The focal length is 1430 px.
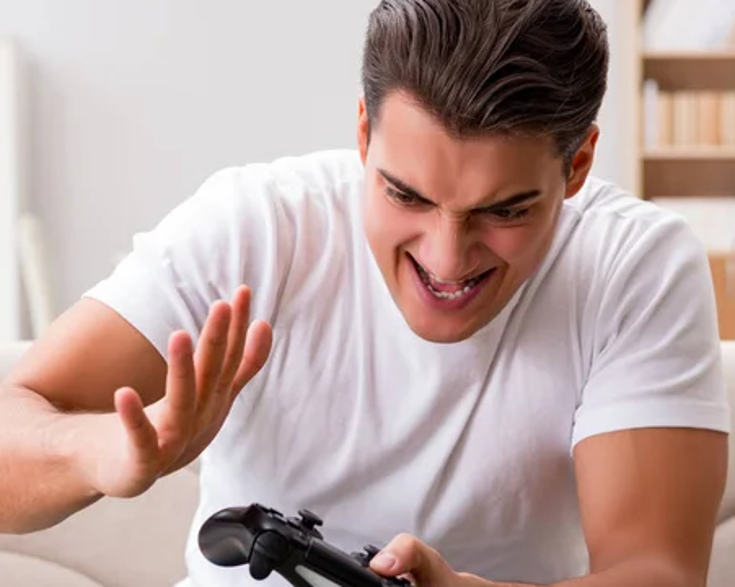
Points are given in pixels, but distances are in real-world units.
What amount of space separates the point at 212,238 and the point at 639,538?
0.49 meters

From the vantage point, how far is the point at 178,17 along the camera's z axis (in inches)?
207

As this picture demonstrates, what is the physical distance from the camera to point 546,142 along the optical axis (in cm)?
126

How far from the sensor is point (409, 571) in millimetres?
1077

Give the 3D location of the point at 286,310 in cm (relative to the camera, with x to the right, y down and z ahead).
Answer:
(-8, 2, 141)

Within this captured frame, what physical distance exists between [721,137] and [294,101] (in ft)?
5.04

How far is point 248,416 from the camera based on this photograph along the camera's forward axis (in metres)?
1.39

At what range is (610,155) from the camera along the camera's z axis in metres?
5.32

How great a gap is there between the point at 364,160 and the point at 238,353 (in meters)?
0.41

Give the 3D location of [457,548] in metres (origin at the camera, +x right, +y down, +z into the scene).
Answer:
(0.09, 0.25, 1.39)

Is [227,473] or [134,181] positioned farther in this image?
[134,181]

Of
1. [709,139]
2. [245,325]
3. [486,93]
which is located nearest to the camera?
[245,325]

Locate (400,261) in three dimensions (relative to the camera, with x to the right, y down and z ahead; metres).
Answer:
(0.03, -0.03, 1.31)

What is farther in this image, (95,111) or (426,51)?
(95,111)

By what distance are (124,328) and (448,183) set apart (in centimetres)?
33

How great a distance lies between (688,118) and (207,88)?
1732 millimetres

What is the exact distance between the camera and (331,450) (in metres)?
1.39

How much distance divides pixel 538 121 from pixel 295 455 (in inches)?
15.7

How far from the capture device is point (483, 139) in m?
1.23

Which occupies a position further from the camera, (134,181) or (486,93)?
(134,181)

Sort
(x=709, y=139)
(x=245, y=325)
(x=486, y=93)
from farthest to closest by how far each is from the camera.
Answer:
(x=709, y=139) → (x=486, y=93) → (x=245, y=325)

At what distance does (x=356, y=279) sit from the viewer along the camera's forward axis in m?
1.42

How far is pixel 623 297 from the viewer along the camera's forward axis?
141 cm
